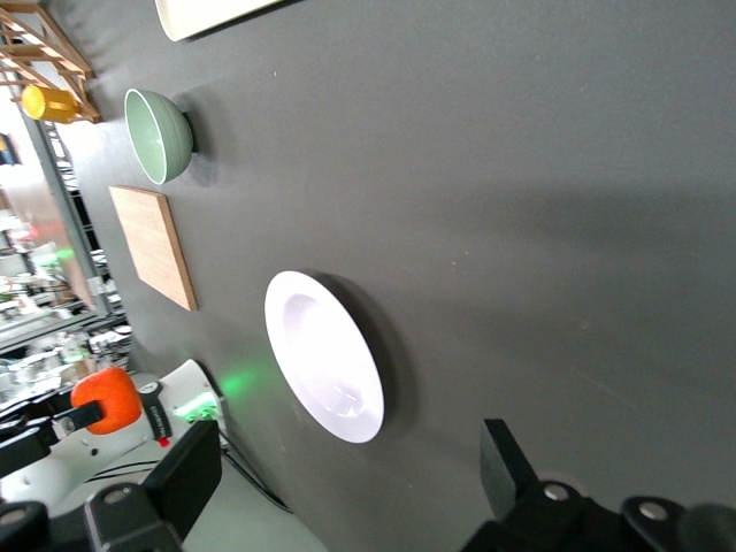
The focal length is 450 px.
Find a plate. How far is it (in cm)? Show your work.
Position in the image: (317, 344)
Opposite edges: (281, 272), (366, 441)
Span in pixels = √((366 - 281)² + (441 - 272)²) = 189 px
Physical span ≈ 21.7 cm
Depth = focal length × physical span / span in pixels = 450 × 21.7 / 189 = 51.7 cm
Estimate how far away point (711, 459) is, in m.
0.269
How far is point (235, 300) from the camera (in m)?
0.740
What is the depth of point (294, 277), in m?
0.503
